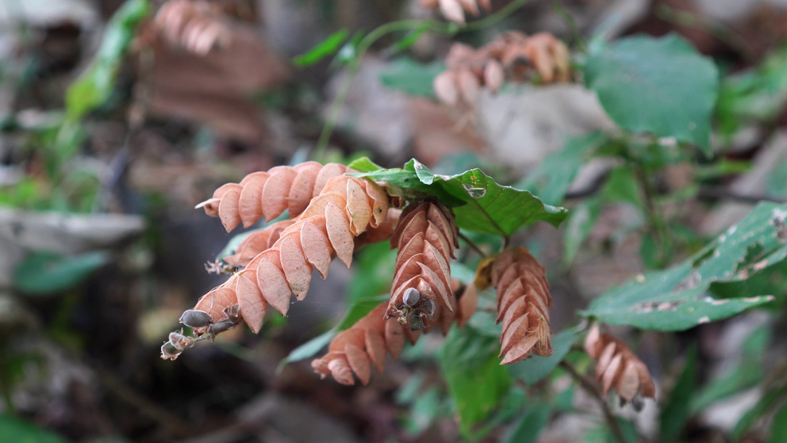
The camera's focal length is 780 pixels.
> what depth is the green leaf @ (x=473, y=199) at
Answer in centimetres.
30.2 centimetres
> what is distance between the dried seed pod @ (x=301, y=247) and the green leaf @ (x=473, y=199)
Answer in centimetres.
7.5 centimetres
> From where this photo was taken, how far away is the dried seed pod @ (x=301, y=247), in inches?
10.3 inches
